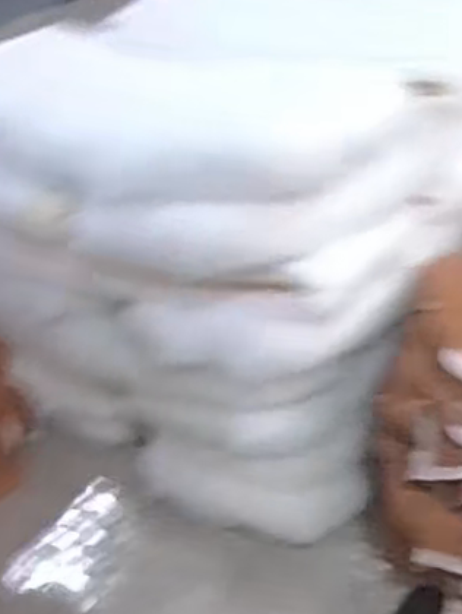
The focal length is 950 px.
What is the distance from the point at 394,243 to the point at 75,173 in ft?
0.948

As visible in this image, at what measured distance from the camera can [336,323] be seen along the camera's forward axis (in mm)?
804

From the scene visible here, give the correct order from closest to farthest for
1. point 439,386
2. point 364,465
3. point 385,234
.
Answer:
point 439,386 → point 385,234 → point 364,465

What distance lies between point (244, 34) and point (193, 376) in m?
0.389

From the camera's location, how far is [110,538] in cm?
99.3

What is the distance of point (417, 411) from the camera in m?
0.781

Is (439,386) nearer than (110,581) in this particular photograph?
Yes

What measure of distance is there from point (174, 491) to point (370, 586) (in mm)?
229

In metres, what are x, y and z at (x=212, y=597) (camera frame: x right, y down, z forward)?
(-0.017, 0.280, 0.914)

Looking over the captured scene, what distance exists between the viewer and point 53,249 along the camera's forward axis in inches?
34.15

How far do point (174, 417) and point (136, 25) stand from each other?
422 millimetres

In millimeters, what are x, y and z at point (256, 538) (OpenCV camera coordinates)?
(26, 237, 965)

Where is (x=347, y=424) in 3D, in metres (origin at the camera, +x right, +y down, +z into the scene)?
(0.115, 0.117, 0.934)

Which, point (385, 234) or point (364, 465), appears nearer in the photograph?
point (385, 234)

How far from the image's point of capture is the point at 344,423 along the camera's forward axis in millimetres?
932

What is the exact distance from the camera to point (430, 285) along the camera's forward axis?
33.24 inches

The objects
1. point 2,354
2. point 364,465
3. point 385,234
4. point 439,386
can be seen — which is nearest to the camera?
point 439,386

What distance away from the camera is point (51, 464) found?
111.6 centimetres

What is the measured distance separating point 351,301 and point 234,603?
319 millimetres

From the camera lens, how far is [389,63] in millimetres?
1002

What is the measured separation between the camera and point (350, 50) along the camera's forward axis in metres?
1.026

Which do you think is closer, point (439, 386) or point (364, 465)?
point (439, 386)

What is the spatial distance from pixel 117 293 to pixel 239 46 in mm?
319
